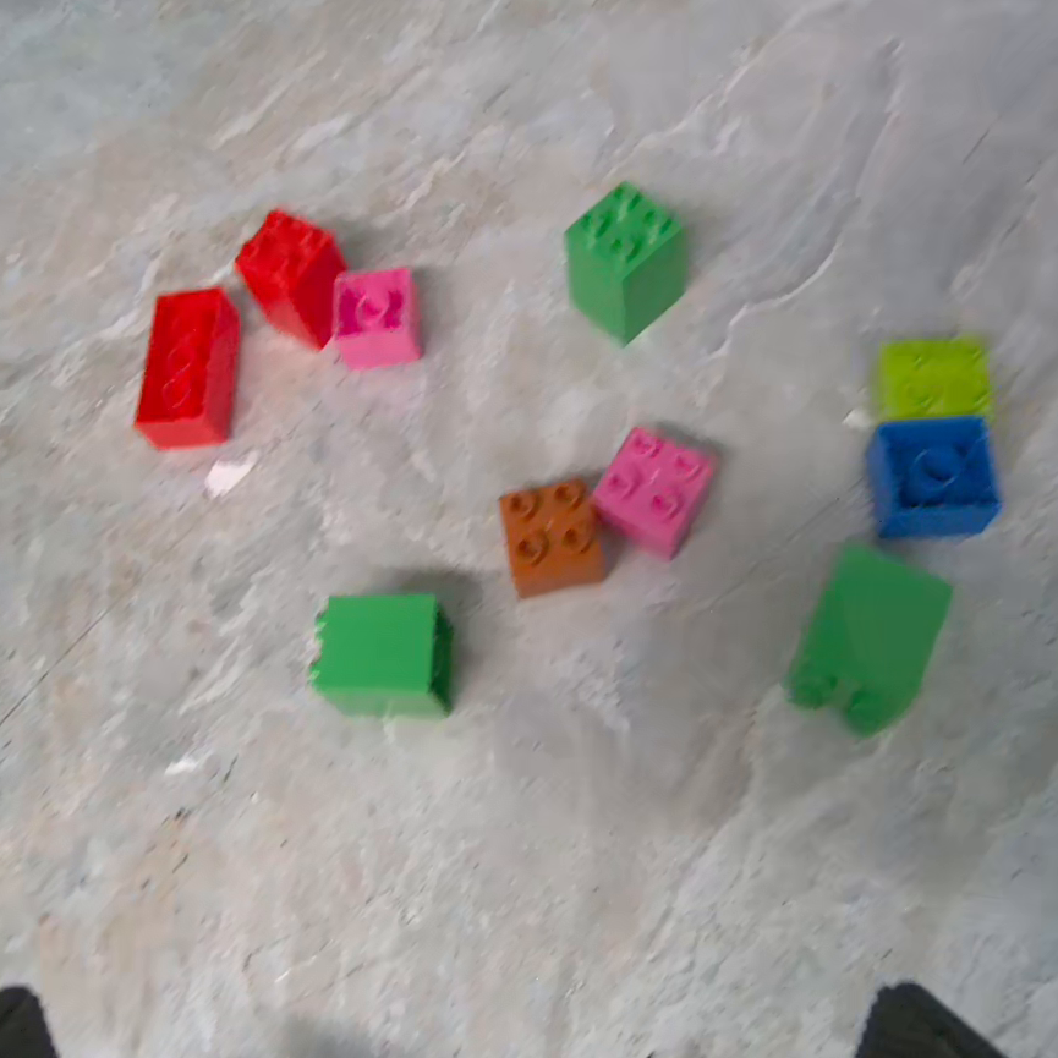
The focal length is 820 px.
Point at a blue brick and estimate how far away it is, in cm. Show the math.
Position in the image: (932, 456)
Endpoints: (929, 418), (937, 535)
Size in pixels = √((937 − 929)² + (535 − 418)²) = 117 px
True size ≈ 3.8 cm
Distance = focal length × true size ÷ size in pixels = 820 × 3.8 ÷ 117 = 26.6 cm
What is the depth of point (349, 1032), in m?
0.261
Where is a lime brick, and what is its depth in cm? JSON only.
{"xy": [932, 374], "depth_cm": 28.9}
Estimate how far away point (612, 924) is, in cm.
26.0
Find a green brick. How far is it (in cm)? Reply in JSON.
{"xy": [883, 604], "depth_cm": 25.0}
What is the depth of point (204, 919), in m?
0.281
